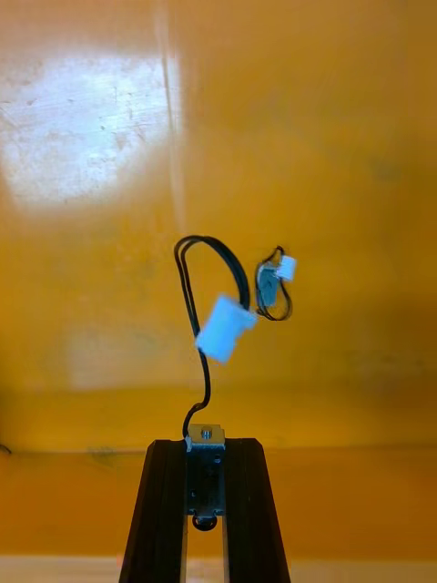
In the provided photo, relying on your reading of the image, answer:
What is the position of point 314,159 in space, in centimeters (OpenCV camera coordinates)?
(5.0, -5.8, 16.8)

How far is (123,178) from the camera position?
178 mm

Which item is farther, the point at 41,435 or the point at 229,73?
the point at 41,435

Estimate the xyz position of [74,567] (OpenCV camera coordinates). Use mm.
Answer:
(-71, 149, 185)

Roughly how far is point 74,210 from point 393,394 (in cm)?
20.8

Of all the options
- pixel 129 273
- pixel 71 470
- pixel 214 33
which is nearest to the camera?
pixel 214 33

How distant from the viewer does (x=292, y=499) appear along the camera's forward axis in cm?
19.8

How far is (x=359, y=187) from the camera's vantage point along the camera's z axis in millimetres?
171

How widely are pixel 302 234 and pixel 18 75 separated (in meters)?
0.15

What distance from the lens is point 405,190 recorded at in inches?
6.69

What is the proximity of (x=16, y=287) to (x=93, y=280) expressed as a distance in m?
0.05

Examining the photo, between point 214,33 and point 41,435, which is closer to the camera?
point 214,33

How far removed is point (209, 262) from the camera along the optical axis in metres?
0.19

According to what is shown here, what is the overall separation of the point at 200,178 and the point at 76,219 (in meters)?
0.07

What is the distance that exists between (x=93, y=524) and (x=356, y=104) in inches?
9.99

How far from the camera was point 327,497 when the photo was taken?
19.7cm

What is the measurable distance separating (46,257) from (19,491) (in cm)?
15.0

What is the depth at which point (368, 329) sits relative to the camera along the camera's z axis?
0.643 ft

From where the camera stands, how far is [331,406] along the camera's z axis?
215 mm

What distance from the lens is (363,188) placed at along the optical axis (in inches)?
6.74

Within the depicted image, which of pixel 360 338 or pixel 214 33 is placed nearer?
pixel 214 33

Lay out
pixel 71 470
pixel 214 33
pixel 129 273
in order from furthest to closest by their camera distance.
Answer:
pixel 71 470
pixel 129 273
pixel 214 33

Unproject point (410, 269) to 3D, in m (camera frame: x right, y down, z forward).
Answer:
(0.103, -0.007, 0.183)
